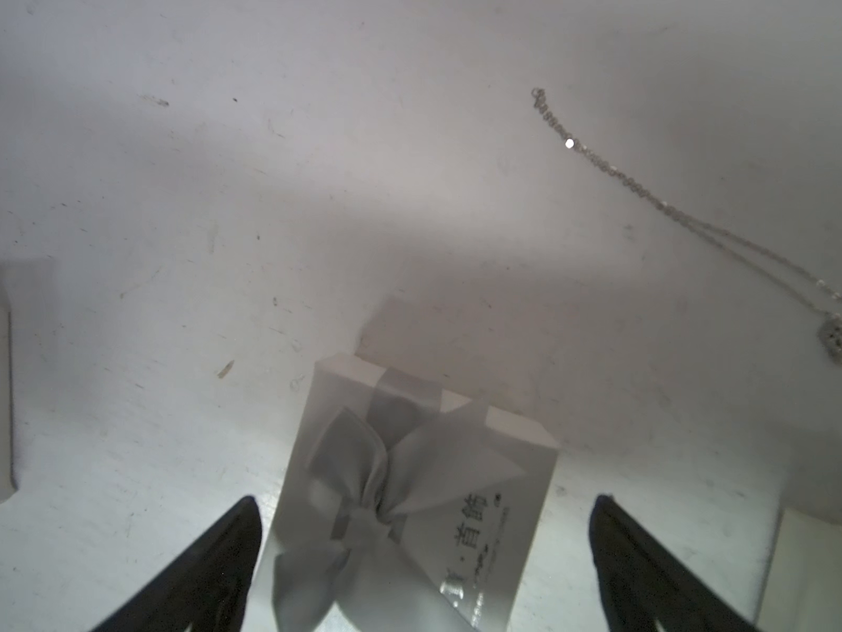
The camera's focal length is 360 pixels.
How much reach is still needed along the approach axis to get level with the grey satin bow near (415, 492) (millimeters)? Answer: 5 mm
